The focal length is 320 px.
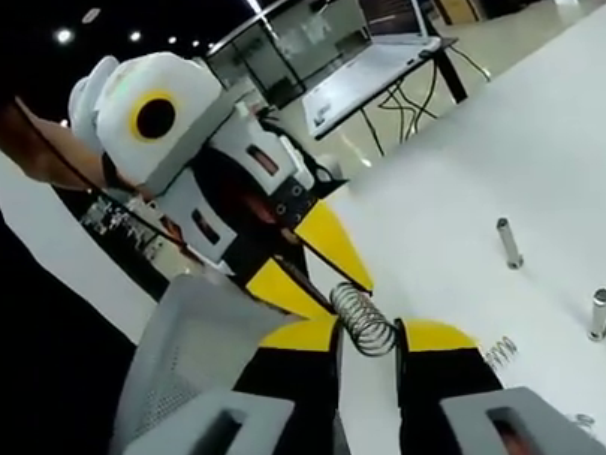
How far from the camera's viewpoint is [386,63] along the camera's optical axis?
0.483m

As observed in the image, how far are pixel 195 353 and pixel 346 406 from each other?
14.8 centimetres

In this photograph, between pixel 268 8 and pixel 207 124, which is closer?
pixel 207 124

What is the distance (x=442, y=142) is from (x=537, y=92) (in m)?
0.199

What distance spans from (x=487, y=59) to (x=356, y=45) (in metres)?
2.768

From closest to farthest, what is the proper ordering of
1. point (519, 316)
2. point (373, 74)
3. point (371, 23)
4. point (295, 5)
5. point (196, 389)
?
point (519, 316), point (196, 389), point (373, 74), point (371, 23), point (295, 5)

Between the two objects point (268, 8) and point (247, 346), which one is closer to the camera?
point (247, 346)

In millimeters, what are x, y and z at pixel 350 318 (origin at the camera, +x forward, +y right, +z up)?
(125, 18, -37)

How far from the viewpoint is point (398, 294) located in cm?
32.2

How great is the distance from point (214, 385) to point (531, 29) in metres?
3.970

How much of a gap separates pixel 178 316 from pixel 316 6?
18.641 feet

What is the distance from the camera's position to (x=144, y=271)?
2.556m

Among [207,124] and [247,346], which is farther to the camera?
[247,346]

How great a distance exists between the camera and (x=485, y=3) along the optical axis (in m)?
3.212

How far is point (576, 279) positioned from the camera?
18.7 centimetres

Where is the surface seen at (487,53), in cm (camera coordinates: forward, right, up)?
(250.0, 186.4, 178.9)

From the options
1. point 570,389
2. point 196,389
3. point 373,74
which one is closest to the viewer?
point 570,389

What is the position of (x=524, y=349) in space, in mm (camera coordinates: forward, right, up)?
(187, 162, -102)

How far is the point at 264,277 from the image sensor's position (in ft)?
0.506

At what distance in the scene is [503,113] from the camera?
0.414 metres

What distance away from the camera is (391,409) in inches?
9.15

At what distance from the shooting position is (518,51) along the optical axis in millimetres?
2090

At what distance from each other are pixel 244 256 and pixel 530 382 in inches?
8.41
